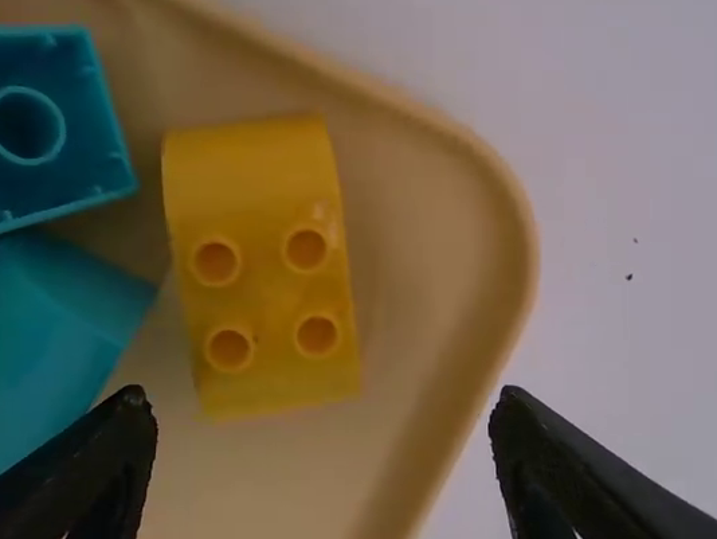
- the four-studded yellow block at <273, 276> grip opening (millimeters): 31
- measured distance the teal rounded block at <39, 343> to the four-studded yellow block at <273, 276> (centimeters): 4
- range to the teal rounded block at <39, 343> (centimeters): 9
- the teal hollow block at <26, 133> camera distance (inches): 4
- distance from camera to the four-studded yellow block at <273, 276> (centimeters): 10
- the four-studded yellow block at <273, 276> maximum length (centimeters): 6
